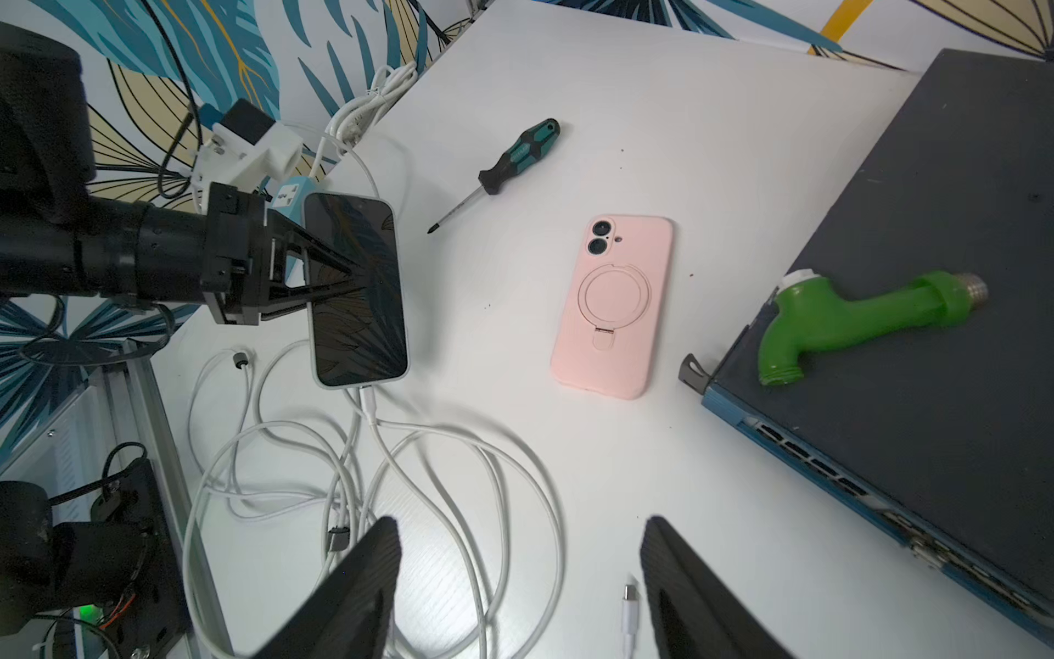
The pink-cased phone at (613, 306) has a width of 7.5 centimeters.
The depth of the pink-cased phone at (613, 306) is 30.5 centimeters.
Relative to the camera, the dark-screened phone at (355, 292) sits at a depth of 31.4 centimeters.
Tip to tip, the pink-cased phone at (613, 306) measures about 15.2 centimeters.
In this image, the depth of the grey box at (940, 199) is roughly 22.4 centimeters.
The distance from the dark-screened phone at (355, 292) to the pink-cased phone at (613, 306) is 21.7 centimeters.
